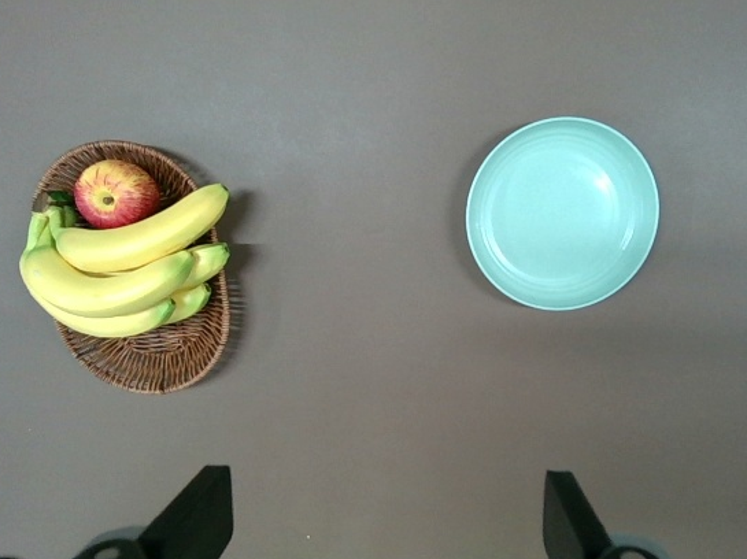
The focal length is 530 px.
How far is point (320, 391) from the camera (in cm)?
63.0
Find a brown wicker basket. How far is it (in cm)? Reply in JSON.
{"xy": [158, 362], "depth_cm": 61.6}
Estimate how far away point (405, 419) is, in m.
0.63
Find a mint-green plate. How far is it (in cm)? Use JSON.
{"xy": [562, 202], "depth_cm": 56.4}
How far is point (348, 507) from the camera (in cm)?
66.3
